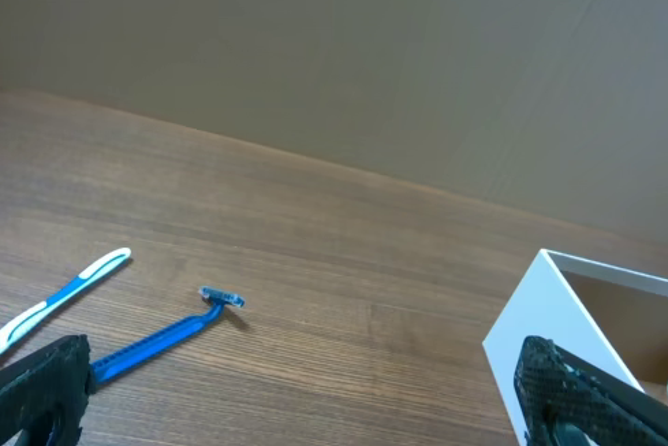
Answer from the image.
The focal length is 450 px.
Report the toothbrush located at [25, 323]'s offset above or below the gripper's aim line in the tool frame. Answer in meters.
0.12 m down.
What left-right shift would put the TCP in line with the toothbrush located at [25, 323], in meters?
0.18 m to the left.
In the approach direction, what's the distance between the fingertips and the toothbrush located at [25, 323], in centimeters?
Roughly 14 cm.
